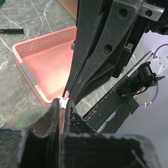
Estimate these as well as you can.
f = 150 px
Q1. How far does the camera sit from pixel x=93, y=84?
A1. Roughly 18.5 cm.

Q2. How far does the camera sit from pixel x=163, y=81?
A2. Roughly 79.3 cm.

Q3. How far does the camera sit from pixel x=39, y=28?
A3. Roughly 60.7 cm.

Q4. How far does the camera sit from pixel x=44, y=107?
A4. Roughly 47.3 cm.

